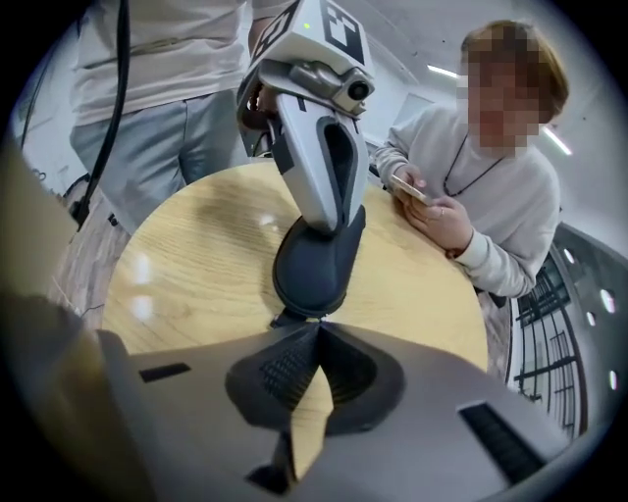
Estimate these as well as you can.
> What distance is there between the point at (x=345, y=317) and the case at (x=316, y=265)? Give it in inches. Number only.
3.1
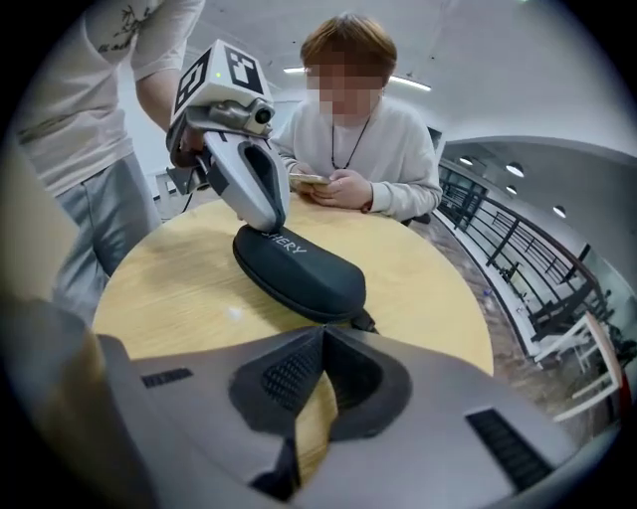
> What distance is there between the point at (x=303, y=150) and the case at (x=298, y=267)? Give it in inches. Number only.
21.0
